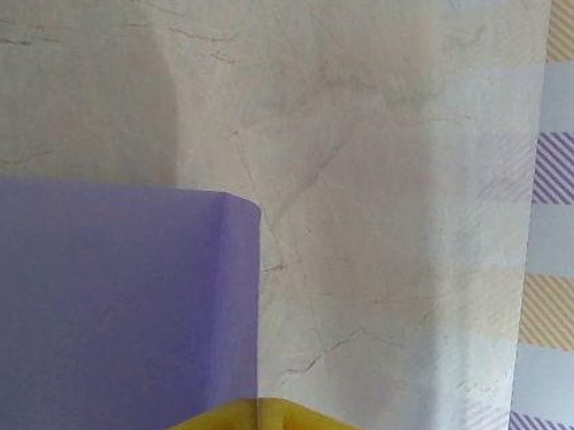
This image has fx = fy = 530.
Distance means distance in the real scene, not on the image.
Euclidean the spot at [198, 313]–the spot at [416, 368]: 224 millimetres
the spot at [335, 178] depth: 239 millimetres
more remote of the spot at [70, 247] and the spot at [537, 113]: the spot at [537, 113]
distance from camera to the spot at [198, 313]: 161 millimetres
